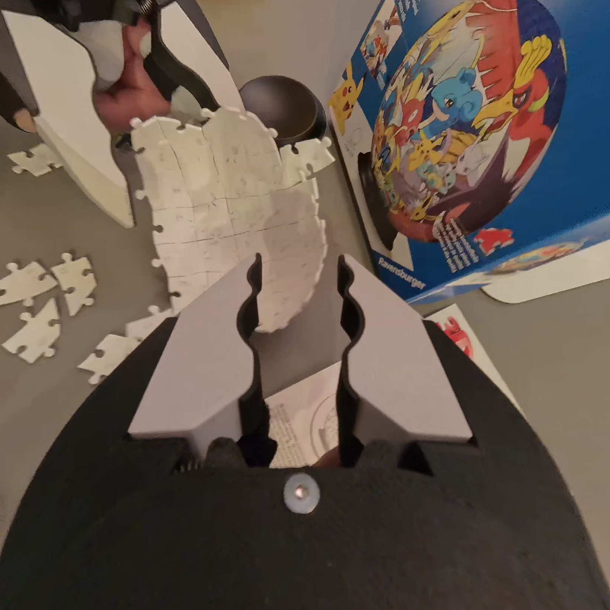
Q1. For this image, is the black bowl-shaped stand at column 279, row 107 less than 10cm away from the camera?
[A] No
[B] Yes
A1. A

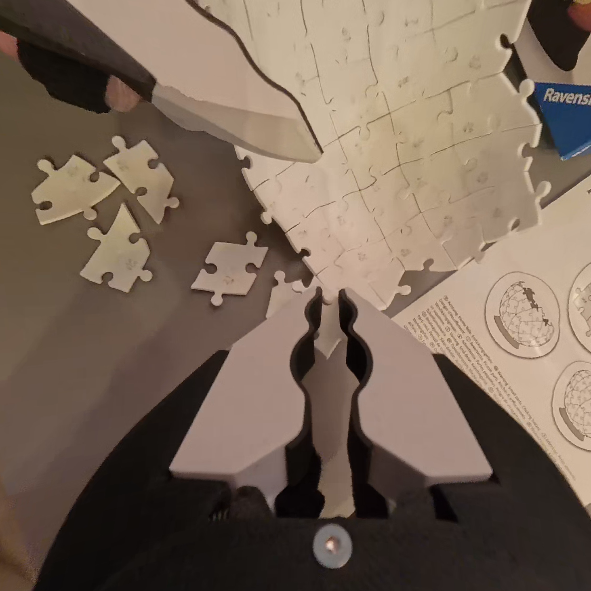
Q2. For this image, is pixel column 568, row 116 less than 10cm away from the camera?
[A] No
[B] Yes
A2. A

